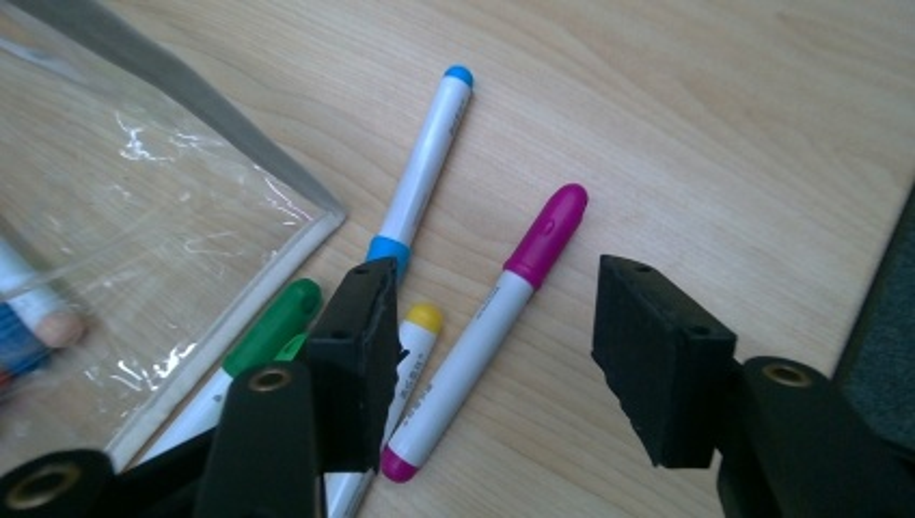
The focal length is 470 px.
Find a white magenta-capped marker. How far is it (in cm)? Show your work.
Location: (490, 329)
Opposite edges: (389, 478), (581, 186)
Size in pixels = sqrt((581 - 389)^2 + (478 - 186)^2) = 349 px
True size ≈ 13.7 cm
Distance from the camera = focal length * true size / size in pixels = 470 * 13.7 / 349 = 18.4 cm
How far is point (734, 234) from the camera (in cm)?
19.8
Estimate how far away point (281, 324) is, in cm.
18.7
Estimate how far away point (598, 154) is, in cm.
21.2
